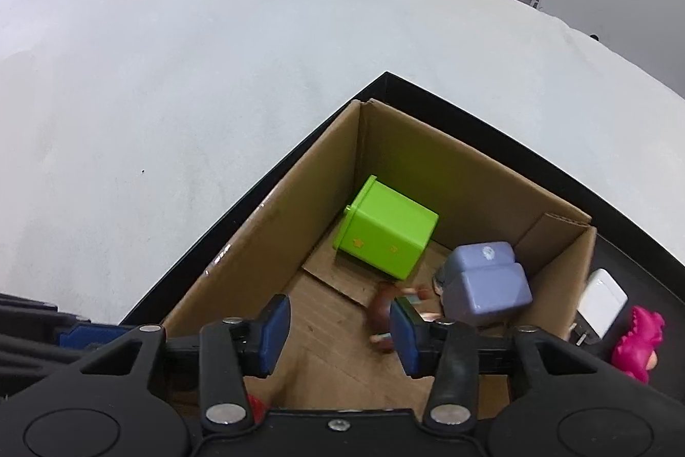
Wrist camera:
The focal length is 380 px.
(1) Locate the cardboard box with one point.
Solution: 477,177
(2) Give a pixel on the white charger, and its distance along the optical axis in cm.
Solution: 602,302, 24 centimeters
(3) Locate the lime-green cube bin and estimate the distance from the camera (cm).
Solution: 385,233, 22 centimeters
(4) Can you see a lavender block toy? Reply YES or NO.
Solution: YES.
